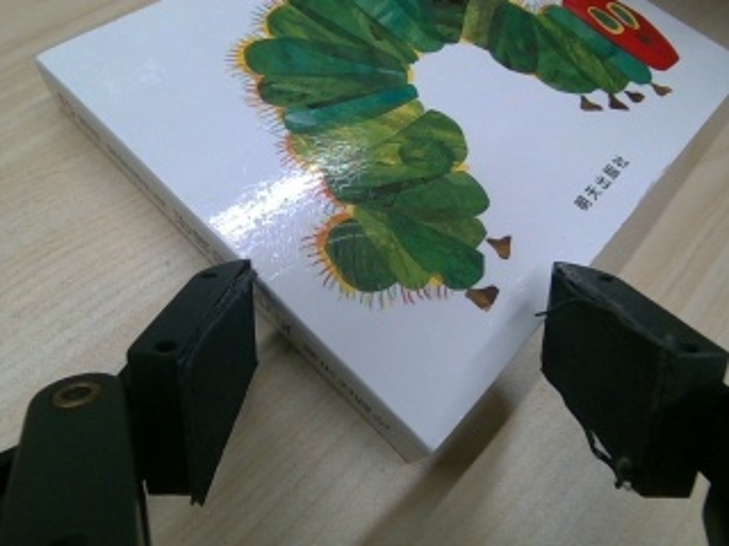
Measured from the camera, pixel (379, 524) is 101mm away.
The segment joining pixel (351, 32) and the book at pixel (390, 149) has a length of 46mm.
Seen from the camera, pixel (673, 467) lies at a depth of 68mm.
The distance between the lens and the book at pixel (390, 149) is 116mm.
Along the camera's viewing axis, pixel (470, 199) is 113mm out.
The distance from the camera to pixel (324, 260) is 98mm.
